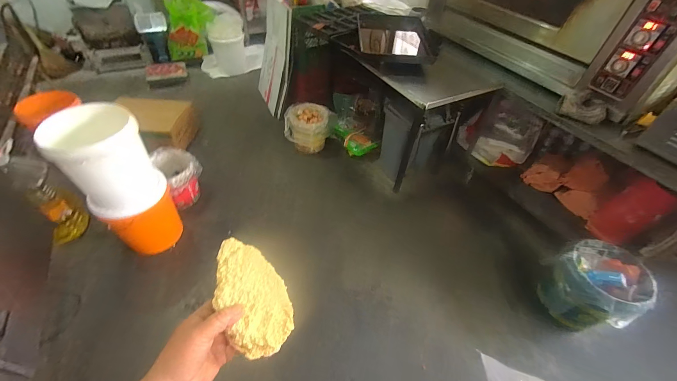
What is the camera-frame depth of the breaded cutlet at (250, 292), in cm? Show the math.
Edge pixels: (222, 241), (276, 352)
Physical size across the line of sight ≈ 16.5 cm
Apparent size = √((276 - 222)² + (352 - 241)²) = 123 px
Focal length ≈ 290 px
Depth = focal length × physical size / apparent size = 290 × 16.5 / 123 = 38.9 cm
